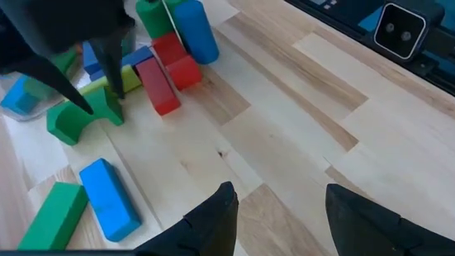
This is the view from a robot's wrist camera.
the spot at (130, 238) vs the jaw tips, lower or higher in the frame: lower
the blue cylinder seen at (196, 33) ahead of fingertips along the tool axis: 20.6 cm
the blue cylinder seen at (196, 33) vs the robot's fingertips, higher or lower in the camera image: higher
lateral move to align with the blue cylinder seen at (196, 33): 7.4 cm to the left
